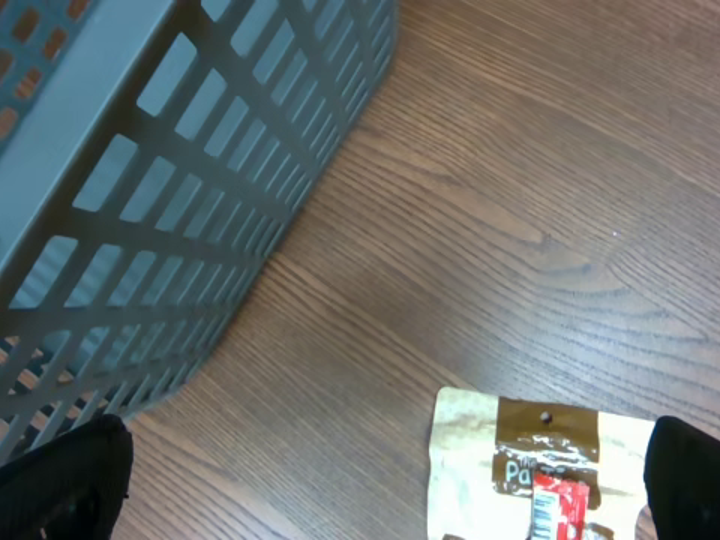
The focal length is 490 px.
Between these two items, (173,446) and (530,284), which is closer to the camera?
(530,284)

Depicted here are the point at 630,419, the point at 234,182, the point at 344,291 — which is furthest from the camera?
the point at 344,291

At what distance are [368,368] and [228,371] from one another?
0.112 metres

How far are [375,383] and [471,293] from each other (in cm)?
9.9

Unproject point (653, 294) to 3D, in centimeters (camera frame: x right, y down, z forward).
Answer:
(21.1, 1.8, 33.9)

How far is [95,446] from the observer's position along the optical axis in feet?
0.280

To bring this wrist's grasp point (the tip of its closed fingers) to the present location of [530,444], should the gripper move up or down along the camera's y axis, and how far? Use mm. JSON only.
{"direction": "down", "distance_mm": 86}

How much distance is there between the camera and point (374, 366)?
369 millimetres

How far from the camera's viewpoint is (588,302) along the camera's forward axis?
1.136 ft

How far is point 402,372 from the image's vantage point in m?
0.364

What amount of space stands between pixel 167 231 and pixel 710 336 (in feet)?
1.166

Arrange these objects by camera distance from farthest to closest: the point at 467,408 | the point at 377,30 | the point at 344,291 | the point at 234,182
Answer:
the point at 344,291
the point at 467,408
the point at 377,30
the point at 234,182

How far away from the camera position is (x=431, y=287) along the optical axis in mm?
367

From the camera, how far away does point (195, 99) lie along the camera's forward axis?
0.171 m

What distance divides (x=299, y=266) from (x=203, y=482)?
0.185 meters

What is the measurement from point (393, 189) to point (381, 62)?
0.305 feet

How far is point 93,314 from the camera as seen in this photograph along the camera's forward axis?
7.45 inches

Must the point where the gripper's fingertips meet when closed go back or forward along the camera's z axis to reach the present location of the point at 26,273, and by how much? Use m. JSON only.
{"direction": "forward", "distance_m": 0.040}

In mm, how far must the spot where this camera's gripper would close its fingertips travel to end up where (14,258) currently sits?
104

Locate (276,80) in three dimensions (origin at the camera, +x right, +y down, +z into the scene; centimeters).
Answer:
(-3.6, -8.2, 21.3)

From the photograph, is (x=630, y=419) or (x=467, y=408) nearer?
(x=630, y=419)

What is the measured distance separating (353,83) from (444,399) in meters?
0.226

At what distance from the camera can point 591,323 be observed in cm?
34.4

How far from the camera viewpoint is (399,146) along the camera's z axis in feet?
1.255

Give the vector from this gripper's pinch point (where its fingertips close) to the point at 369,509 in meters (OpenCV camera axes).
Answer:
(0.004, 0.144, 0.265)

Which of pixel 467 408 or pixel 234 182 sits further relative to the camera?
pixel 467 408

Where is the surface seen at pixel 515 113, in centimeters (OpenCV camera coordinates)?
(12.0, -12.1, 37.0)
